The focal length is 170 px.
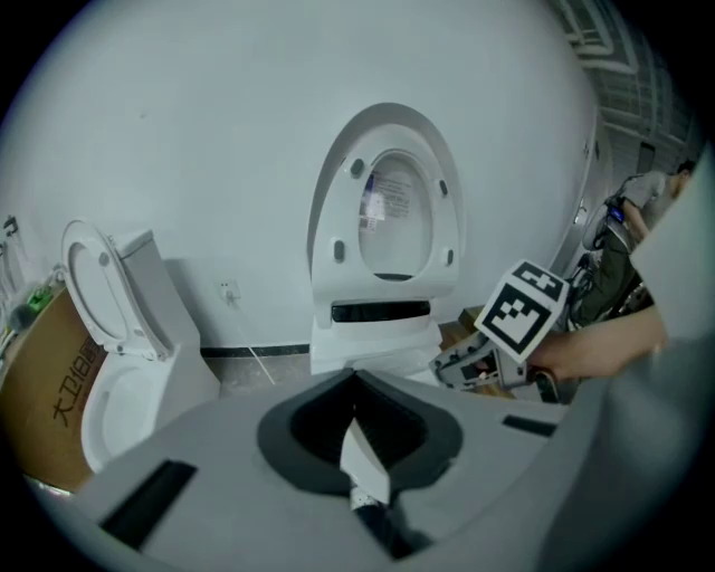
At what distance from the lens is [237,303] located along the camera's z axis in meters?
0.565

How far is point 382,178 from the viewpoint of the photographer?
0.373 m

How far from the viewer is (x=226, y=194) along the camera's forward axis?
0.357 m

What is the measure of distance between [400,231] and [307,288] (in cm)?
38.0

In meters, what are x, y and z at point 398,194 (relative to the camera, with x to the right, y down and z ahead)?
(0.106, -0.238, 0.399)

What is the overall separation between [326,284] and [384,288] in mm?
139

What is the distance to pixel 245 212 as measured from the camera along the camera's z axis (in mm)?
404

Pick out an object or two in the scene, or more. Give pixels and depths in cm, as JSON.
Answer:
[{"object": "toilet", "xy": [373, 335], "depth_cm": 44.4}]

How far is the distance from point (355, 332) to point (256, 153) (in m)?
0.531

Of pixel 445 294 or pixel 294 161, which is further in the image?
pixel 445 294

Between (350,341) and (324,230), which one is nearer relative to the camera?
(324,230)

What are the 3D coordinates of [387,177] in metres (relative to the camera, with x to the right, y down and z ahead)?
(0.075, -0.274, 0.374)

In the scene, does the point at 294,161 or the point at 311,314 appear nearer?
the point at 294,161

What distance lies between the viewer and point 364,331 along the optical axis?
0.433m

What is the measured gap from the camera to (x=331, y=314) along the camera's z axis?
40.8cm

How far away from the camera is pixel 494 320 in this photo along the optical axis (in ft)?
0.444

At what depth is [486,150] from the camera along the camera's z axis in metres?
0.437

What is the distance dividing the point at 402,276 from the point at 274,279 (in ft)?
1.408
